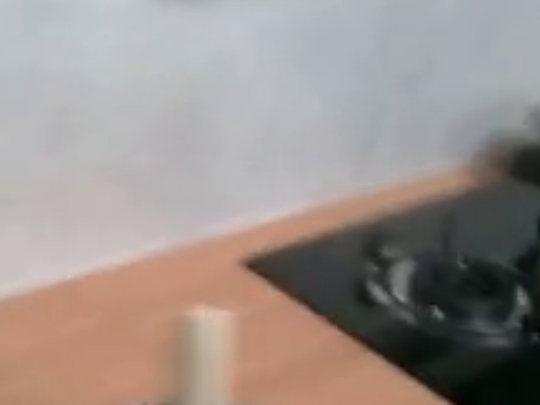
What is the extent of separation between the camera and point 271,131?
1120 mm

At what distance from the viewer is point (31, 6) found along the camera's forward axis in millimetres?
823

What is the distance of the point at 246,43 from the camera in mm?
1024

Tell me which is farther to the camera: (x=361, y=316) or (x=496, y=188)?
(x=496, y=188)

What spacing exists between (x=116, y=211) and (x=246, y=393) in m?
0.34

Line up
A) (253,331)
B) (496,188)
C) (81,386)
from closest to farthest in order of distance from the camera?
(81,386), (253,331), (496,188)

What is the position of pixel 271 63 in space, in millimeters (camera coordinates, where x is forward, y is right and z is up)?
(1061, -2, 174)

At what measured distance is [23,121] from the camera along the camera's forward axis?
868mm

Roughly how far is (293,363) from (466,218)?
44.2 centimetres

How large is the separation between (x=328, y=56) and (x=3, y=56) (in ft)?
1.50

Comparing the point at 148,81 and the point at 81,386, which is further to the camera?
the point at 148,81

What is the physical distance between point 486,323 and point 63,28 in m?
0.58

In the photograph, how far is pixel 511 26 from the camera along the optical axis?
1334 mm

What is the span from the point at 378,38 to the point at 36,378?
68.0 cm

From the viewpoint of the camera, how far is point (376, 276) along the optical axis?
1.03 meters

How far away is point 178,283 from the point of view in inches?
38.23

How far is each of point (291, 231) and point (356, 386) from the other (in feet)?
1.10

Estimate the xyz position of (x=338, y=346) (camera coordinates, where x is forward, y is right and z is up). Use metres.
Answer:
(0.892, 0.074, -0.159)

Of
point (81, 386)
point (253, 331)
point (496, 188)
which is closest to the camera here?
point (81, 386)

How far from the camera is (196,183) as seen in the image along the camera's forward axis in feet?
3.54

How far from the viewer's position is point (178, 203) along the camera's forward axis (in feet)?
3.49

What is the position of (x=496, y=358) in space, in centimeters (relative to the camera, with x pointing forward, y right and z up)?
(90.8, 24.7, -17.4)
